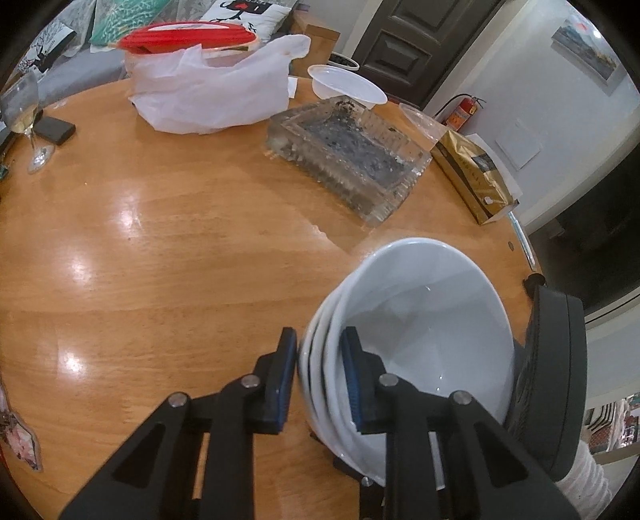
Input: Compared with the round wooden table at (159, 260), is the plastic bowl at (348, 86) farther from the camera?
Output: yes
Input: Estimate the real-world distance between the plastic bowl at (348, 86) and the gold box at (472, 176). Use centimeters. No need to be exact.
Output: 27cm
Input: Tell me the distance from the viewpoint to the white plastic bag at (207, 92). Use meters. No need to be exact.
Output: It's 0.16m away.
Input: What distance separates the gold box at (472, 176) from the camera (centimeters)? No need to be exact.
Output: The gold box at (472, 176) sits about 30cm away.
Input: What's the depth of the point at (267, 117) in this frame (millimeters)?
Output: Looks like 209mm.
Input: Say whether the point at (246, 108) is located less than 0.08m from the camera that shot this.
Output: no
